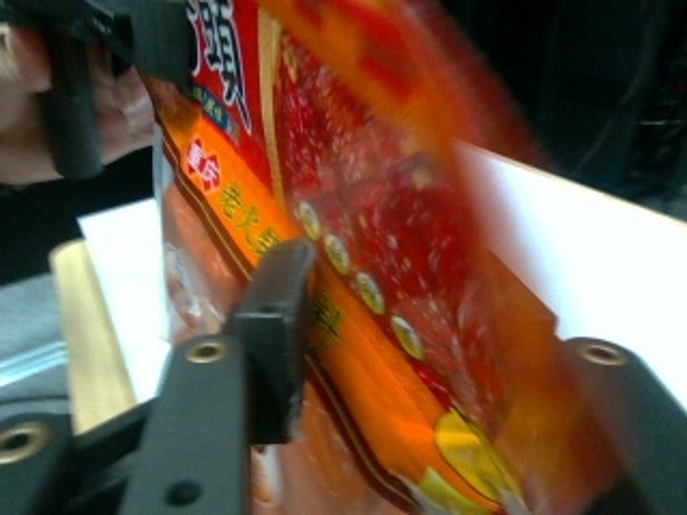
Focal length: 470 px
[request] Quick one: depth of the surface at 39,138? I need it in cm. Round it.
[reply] 24 cm
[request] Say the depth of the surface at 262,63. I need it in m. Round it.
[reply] 0.12 m
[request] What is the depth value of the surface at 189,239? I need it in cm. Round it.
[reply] 17 cm
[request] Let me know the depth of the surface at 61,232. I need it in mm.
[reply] 1309 mm
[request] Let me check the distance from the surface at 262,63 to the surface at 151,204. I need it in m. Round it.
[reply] 0.52 m
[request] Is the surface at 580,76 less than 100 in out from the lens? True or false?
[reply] true
